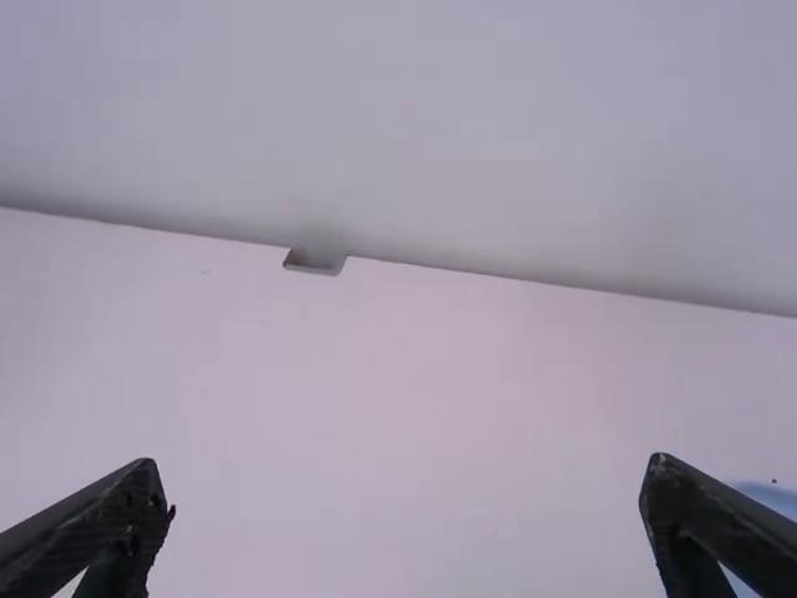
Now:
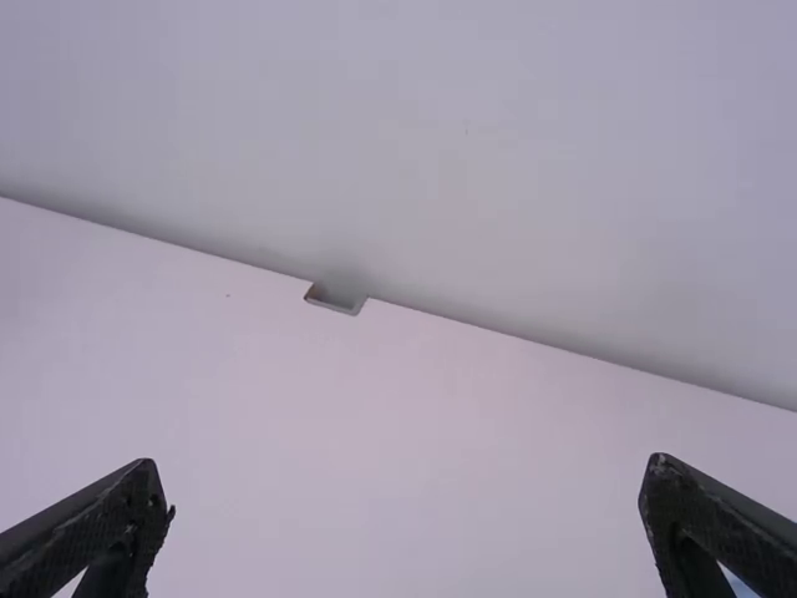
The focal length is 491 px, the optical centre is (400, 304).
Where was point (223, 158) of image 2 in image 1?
[181, 131]
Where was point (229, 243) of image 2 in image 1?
[203, 219]
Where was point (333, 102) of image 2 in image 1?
[281, 54]
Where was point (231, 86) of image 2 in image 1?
[174, 51]
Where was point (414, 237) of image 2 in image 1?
[386, 188]
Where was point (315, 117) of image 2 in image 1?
[266, 73]
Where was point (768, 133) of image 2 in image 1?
[739, 24]
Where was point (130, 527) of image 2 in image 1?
on the gripper
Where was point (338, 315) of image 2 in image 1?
[319, 279]
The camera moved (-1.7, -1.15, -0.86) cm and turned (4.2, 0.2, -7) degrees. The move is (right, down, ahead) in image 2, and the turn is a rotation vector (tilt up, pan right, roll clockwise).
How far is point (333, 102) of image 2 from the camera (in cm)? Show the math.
Same point in image 1: (281, 54)
Lens distortion: small
Without the rotation = (281, 54) rotated by (-4.2, -0.2, 7) degrees = (311, 85)
Disparity in x = 311 - 333 = -22 px
Pixels from centre = 311 - 400 = -89 px
Depth = (focal length * move right - pixels from centre * move ahead) / disparity = (491 * (-1.7) - (-89) * (-0.86)) / (-22) = (-834.7 - 76.54) / (-22) = -911.24 / (-22) = 41.4 cm
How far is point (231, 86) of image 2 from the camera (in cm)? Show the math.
Same point in image 1: (174, 51)
Lens distortion: small
Without the rotation = (174, 51) rotated by (-4.2, -0.2, 7) degrees = (209, 70)
Disparity in x = 209 - 231 = -22 px
Pixels from centre = 209 - 400 = -191 px
Depth = (focal length * move right - pixels from centre * move ahead) / disparity = (491 * (-1.7) - (-191) * (-0.86)) / (-22) = (-834.7 - 164.26) / (-22) = -998.96 / (-22) = 45.4 cm
